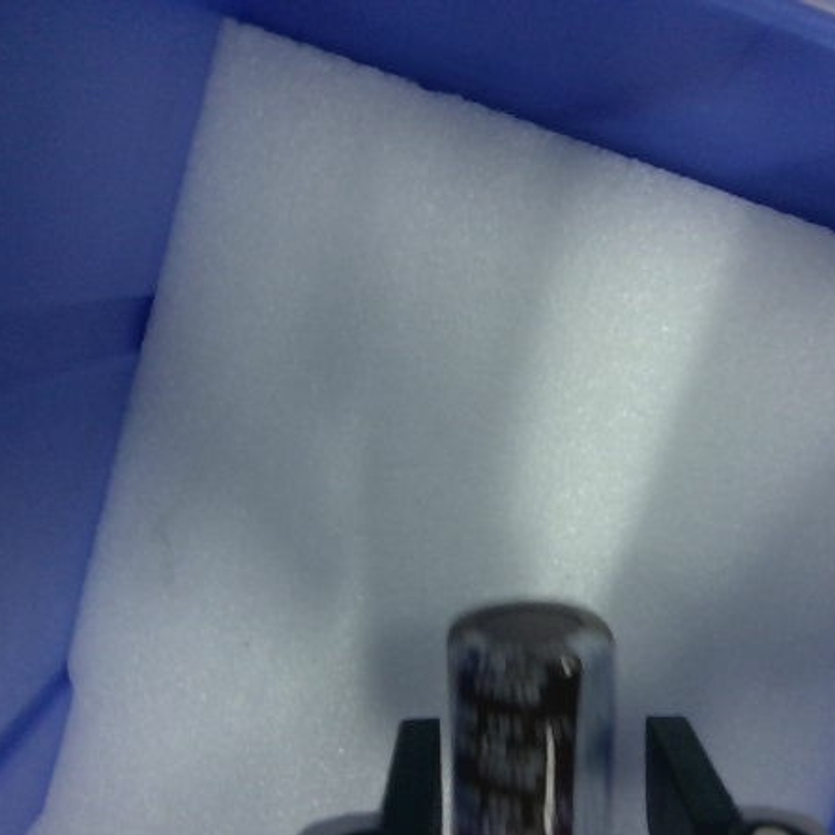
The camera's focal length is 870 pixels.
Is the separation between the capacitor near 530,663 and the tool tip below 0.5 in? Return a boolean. false
